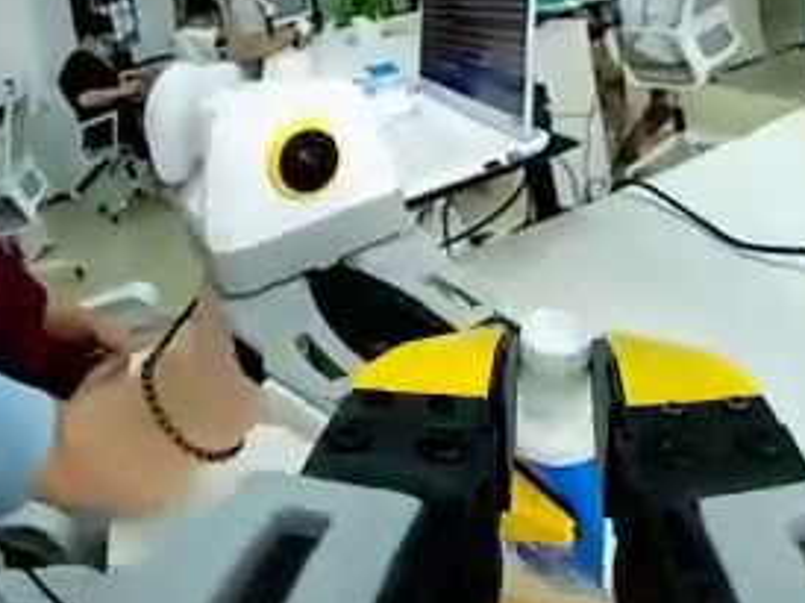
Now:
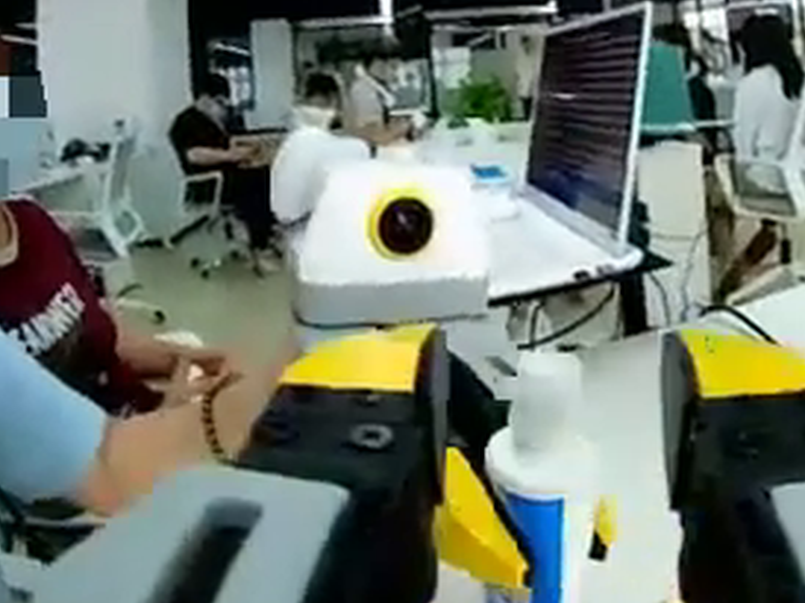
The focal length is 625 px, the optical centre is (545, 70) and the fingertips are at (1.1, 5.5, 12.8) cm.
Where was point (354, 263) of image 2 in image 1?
[260, 212]
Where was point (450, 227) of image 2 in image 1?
[356, 155]
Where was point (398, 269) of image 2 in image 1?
[305, 209]
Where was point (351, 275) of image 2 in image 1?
[259, 228]
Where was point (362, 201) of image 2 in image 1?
[259, 142]
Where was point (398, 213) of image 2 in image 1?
[298, 148]
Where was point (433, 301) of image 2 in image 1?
[348, 234]
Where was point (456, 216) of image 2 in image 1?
[361, 141]
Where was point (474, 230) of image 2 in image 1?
[381, 152]
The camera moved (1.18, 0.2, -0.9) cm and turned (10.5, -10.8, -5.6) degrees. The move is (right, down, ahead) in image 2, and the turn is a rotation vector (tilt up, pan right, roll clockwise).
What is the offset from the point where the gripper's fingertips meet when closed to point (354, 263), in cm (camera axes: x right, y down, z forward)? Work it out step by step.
Same point in image 1: (260, 212)
Lens distortion: too large to triangulate
Depth by eye ≈ 21.3 cm
Right of the camera ≈ -7.0 cm
Down from the camera ≈ 7.1 cm
Offset = (right, down, depth) - fingertips = (-7.0, 7.1, 21.3) - (1.1, 5.5, 12.8) = (-8.1, 1.6, 8.5) cm
Between the fingers? no
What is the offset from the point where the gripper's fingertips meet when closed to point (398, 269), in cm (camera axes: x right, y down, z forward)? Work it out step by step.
Same point in image 1: (305, 209)
Lens distortion: too large to triangulate
Depth by eye ≈ 21.9 cm
Right of the camera ≈ -5.5 cm
Down from the camera ≈ 7.4 cm
Offset = (right, down, depth) - fingertips = (-5.5, 7.4, 21.9) - (1.1, 5.5, 12.8) = (-6.6, 1.9, 9.1) cm
Between the fingers? no
